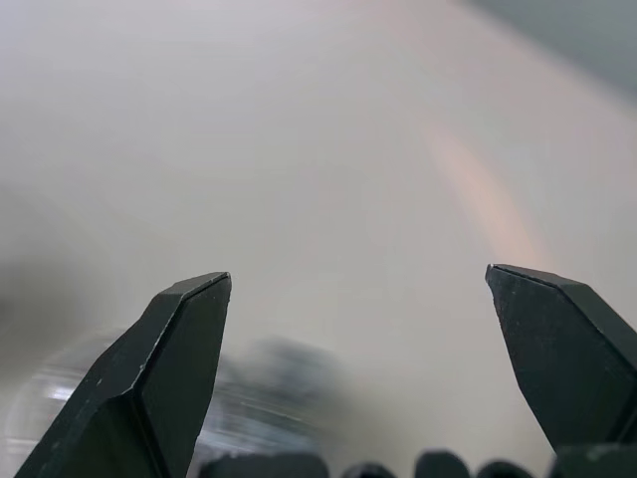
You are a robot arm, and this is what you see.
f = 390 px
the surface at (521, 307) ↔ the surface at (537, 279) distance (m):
0.009
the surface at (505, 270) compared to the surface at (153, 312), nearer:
surface at (153, 312)
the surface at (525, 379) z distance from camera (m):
0.086
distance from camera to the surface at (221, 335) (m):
0.098
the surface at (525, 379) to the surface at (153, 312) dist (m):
0.079
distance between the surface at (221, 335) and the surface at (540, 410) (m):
0.072
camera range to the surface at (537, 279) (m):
0.083
